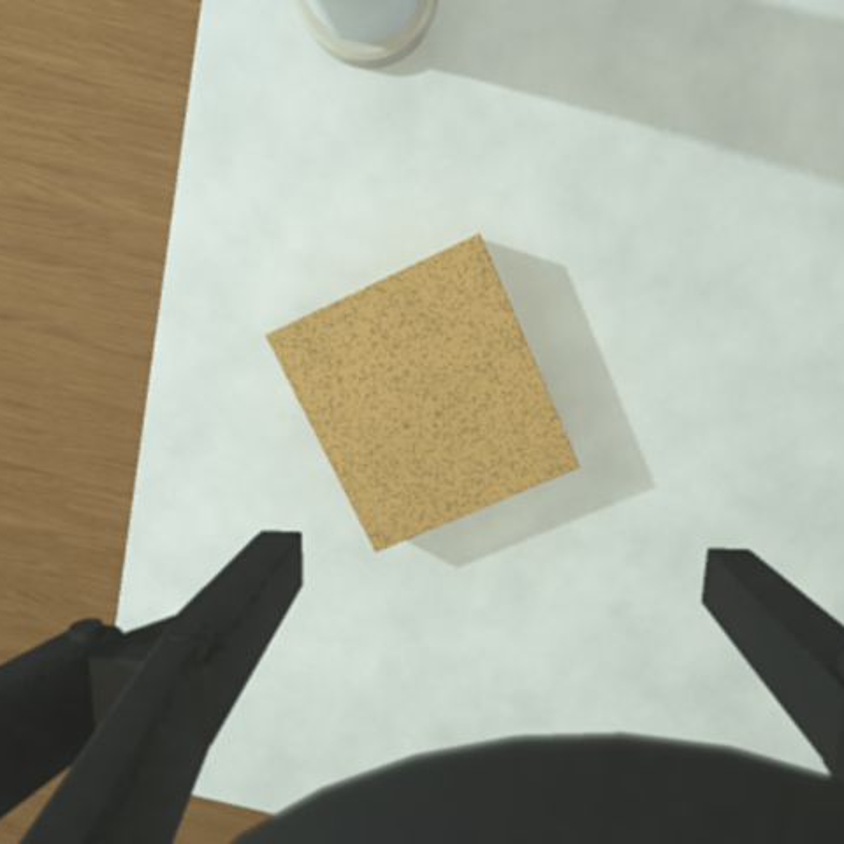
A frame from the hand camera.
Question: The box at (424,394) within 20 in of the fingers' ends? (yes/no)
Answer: Yes

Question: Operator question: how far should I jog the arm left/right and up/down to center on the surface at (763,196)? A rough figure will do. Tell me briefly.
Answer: Move 7 in right and 5 in up.

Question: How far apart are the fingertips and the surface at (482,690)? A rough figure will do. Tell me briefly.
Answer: About 16 in from the surface at (482,690).

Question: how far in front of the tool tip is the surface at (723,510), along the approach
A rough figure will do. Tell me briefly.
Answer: 13 in.

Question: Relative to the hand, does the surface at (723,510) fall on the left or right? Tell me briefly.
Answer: Easy: right.

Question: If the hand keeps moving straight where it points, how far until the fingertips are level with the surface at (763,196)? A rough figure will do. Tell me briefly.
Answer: 13 in from the fingertips.

